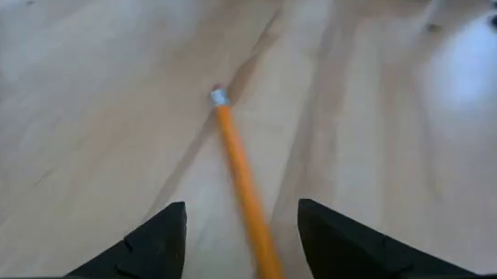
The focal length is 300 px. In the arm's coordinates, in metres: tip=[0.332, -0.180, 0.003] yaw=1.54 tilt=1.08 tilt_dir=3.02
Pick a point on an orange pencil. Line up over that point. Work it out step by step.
Orange pencil: at (248, 201)
Where the gripper would land: (231, 229)
Gap right in the picture ~ 0.008 m
Gap up in the picture ~ 0.013 m
Picture right, in the arm's axes = (cos(yaw), sin(yaw)) = (cos(1.54), sin(1.54)) = (0.031, 1.000)
Picture up, in the arm's axes = (-sin(yaw), cos(yaw)) = (-1.000, 0.031)
Move = gap right * picture right + gap up * picture up = 0.008 * (0.031, 1.000) + 0.013 * (-1.000, 0.031) = (-0.013, 0.008) m
New position = tip + move = (0.332, -0.180) + (-0.013, 0.008) = (0.319, -0.172) m
Length of the move = sqrt((-0.013)**2 + 0.008**2) = 0.015 m
Lined up before moving (within 0.02 m)? 0.015 < 0.02, so yes
